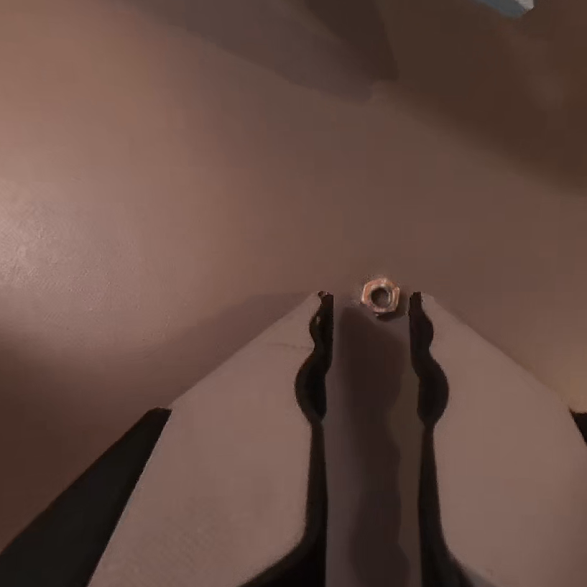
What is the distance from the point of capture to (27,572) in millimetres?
71

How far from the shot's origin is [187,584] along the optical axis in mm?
67

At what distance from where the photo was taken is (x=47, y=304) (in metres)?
0.172

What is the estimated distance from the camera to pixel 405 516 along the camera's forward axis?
0.503ft

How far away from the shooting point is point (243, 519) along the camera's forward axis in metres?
0.074

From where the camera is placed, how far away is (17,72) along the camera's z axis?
0.602ft

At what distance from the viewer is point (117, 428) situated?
0.165 m
